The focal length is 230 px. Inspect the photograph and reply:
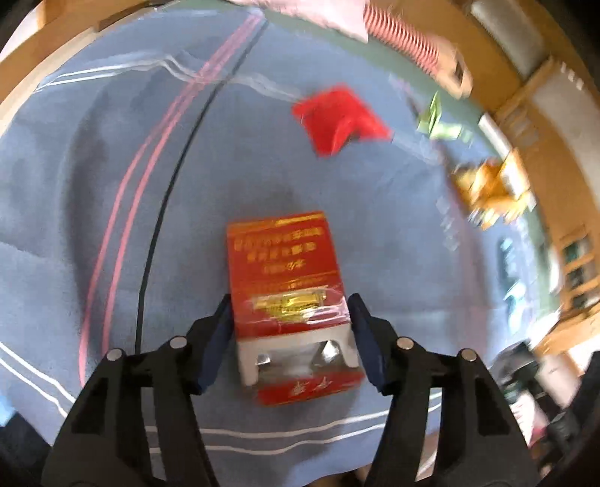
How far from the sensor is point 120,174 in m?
0.13

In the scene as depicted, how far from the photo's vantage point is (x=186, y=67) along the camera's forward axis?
0.18m

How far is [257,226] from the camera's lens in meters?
0.12

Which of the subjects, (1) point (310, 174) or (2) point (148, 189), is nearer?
(2) point (148, 189)

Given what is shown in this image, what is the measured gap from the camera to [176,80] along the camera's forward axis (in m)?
0.17

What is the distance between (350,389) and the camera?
0.418ft

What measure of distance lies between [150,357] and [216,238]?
0.09 m

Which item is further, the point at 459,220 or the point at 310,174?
the point at 459,220

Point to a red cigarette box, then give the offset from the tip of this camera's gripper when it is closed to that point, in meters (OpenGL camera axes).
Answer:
(285, 277), offset (-0.002, 0.018, 0.022)

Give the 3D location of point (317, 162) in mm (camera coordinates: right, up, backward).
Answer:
(23, 68, -189)

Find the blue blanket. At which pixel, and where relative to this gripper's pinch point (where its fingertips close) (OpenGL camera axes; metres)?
[113,262], offset (-0.106, 0.022, 0.022)

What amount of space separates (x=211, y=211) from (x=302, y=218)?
6.1 centimetres

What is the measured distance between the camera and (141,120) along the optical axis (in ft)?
0.47

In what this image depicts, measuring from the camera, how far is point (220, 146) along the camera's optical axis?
0.16 meters

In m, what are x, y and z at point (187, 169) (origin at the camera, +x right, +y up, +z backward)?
(-0.073, 0.051, -0.147)

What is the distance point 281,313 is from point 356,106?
0.19 meters

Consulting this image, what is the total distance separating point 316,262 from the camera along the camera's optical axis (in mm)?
112

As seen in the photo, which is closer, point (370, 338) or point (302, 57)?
point (370, 338)

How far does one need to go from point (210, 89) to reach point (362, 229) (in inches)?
7.72
